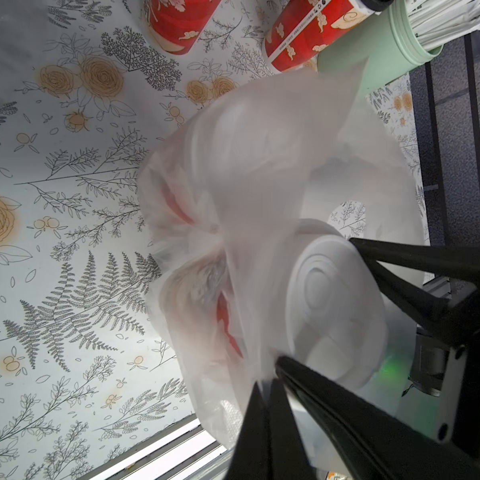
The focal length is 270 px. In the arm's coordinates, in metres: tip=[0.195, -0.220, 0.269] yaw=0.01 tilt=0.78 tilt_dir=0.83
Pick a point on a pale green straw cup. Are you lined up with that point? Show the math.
Pale green straw cup: pixel (381, 41)
Where the gripper would land if lowered vertically: (138, 302)
Gap right in the picture ≈ 0.274 m
Gap up in the picture ≈ 0.323 m
Picture right, in the arm's axes = (cos(yaw), sin(yaw)) = (cos(0.01), sin(0.01)) = (1.000, 0.010)
Picture up, in the arm's axes = (-sin(yaw), cos(yaw)) = (-0.010, 1.000)
Move = gap right × picture right + gap up × picture up = 0.274 × (1.000, 0.010) + 0.323 × (-0.010, 1.000) = (0.271, 0.326) m
Goal = tip + move = (0.195, -0.220) + (0.271, 0.326) = (0.466, 0.106) m
Distance to move = √(0.271² + 0.326²) = 0.424 m
Lined up (within 0.02 m)? 0.424 ≥ 0.02, so no
